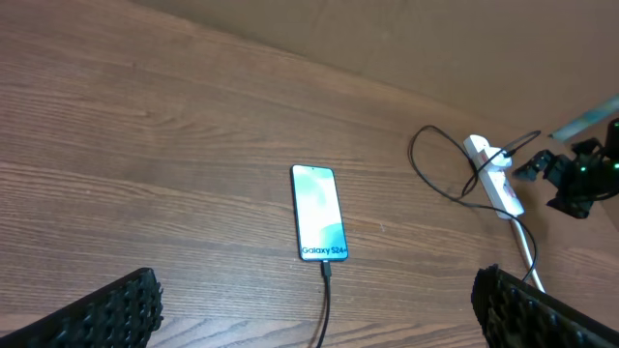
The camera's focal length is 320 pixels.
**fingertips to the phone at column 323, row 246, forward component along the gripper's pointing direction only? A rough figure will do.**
Roughly 292 millimeters.

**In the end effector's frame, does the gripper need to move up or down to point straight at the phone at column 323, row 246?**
Down.

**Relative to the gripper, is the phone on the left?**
No.

